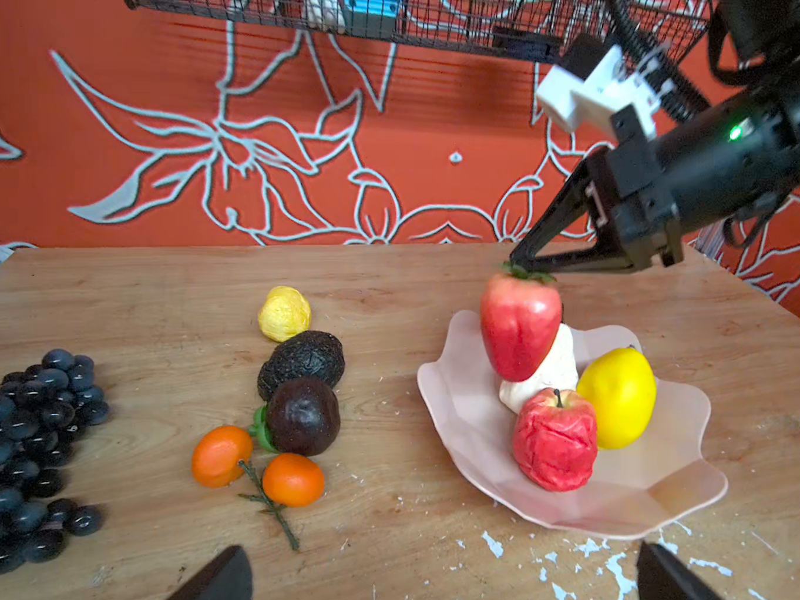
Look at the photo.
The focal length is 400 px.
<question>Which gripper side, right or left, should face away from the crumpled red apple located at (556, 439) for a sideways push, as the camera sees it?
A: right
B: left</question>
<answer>B</answer>
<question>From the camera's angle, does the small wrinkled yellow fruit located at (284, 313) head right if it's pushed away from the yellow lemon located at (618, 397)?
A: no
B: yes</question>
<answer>A</answer>
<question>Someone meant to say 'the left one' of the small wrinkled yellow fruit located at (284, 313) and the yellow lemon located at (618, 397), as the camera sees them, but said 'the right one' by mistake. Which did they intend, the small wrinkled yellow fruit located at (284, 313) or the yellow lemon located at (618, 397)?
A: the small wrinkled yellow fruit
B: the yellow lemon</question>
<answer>A</answer>
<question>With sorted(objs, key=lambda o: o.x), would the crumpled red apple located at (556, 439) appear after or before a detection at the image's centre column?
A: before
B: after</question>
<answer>B</answer>
